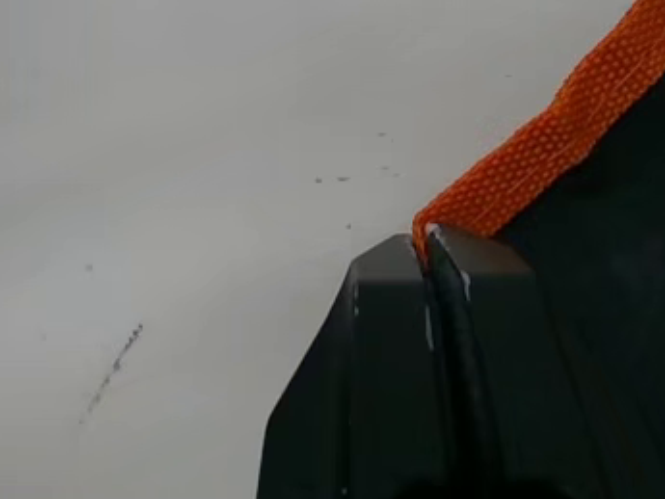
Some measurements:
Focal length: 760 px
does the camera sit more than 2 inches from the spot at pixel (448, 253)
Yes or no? Yes
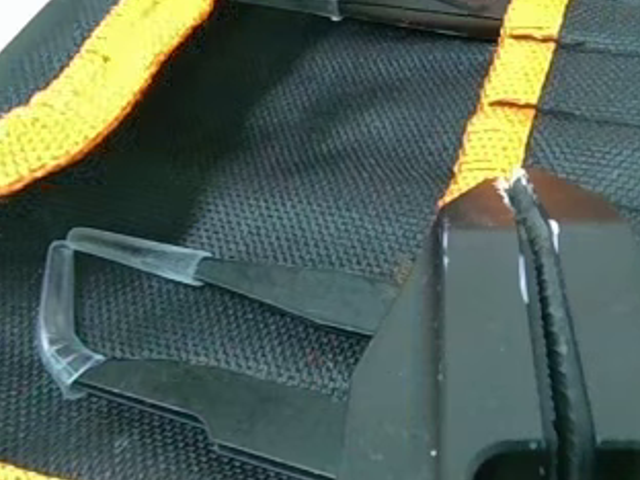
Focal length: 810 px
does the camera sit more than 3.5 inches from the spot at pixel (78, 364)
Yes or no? Yes
